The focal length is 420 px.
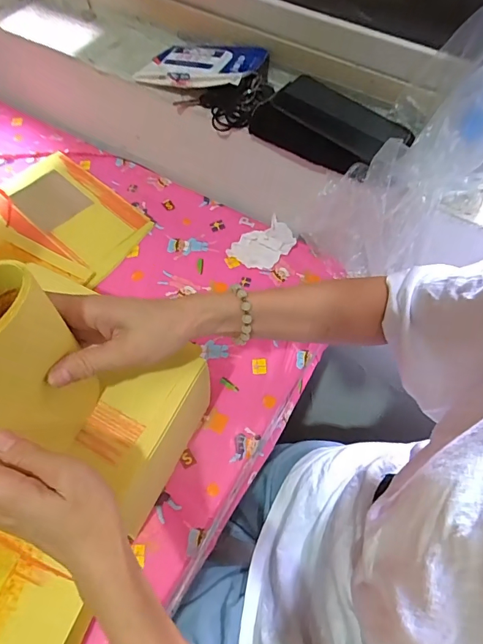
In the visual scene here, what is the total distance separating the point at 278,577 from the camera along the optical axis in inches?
20.66

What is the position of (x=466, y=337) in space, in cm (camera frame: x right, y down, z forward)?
(17.7, 1.3, 33.3)

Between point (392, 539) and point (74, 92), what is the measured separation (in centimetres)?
78.1

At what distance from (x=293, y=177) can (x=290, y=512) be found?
0.46 meters

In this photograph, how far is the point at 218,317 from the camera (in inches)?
13.66

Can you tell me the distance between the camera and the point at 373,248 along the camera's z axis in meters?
0.55

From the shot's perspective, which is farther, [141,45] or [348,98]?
[141,45]

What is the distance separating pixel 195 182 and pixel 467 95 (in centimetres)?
41.0

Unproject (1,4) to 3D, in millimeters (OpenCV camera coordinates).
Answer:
(-395, -521, 708)

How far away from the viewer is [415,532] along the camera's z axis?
272 millimetres

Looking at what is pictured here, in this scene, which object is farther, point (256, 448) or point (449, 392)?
point (256, 448)

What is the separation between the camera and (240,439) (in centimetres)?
47.9

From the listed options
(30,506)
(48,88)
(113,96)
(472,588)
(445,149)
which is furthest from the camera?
(48,88)

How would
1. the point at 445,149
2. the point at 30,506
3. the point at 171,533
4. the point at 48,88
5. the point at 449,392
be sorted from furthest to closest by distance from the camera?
the point at 48,88 → the point at 445,149 → the point at 171,533 → the point at 449,392 → the point at 30,506

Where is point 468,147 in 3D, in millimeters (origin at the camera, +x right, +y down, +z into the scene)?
(236, -181, 447)

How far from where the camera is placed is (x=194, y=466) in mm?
462

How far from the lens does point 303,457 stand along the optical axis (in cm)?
63.1

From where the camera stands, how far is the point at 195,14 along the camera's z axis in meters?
0.61

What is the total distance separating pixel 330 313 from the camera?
387 mm

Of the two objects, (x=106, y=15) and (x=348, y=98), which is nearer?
(x=348, y=98)

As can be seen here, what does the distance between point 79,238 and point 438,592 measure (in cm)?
59.3

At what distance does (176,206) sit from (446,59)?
395 mm

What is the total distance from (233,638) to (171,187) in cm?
64.1
